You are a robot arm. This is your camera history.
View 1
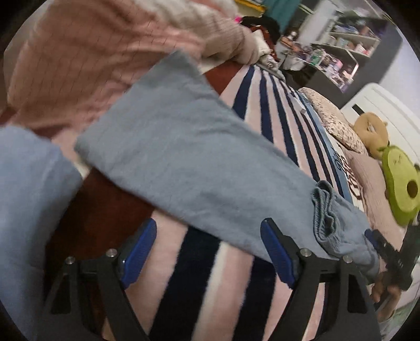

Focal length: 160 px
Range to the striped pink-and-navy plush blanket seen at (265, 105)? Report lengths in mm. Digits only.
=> 417
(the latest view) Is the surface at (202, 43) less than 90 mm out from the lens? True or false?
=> false
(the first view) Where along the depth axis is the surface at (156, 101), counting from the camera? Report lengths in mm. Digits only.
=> 169
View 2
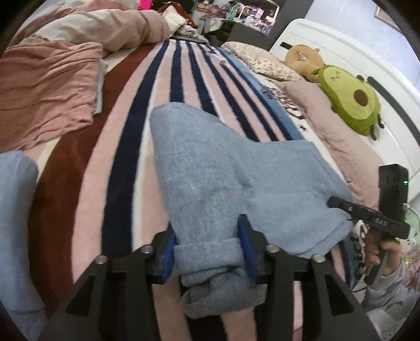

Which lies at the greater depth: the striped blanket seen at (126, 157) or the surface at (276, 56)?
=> surface at (276, 56)
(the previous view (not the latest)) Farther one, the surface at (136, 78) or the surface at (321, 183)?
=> surface at (321, 183)
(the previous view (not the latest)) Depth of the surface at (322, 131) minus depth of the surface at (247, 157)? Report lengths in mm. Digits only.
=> 361
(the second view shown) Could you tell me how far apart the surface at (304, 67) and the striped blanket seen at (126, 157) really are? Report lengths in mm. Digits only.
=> 1079
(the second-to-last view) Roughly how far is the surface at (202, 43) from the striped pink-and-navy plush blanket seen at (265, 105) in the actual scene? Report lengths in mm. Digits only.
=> 277
